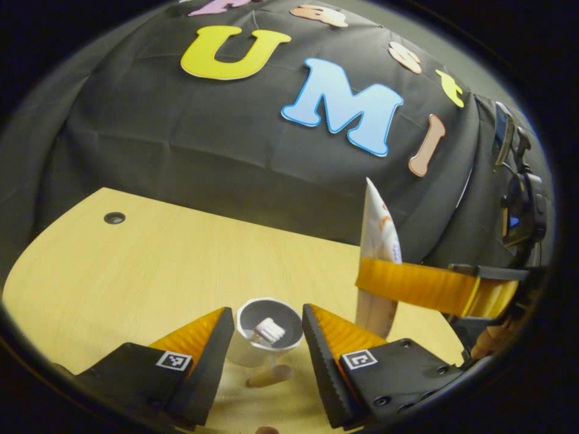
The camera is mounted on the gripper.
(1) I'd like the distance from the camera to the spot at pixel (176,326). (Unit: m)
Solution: Roughly 0.195 m.
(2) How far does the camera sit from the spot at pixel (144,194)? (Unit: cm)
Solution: Roughly 46.1 cm.
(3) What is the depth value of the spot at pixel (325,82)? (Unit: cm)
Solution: Roughly 43.6 cm.
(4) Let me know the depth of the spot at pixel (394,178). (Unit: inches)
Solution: Roughly 26.3 in.
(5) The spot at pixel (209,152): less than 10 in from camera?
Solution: No.
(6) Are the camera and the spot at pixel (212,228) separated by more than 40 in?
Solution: No.
